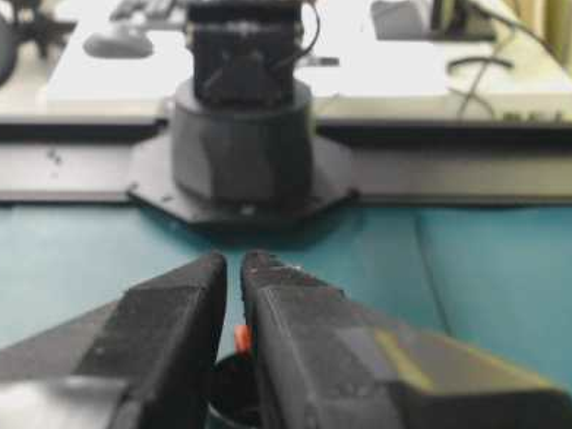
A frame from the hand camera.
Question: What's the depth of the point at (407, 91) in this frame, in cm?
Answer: About 111.3 centimetres

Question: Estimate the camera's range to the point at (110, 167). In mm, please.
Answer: About 870 millimetres

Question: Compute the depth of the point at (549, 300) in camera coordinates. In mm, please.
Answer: About 676 millimetres

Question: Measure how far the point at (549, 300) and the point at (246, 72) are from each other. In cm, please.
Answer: About 27.9 centimetres

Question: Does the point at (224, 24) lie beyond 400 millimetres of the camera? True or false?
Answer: True

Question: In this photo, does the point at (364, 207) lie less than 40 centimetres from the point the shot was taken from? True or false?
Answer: False

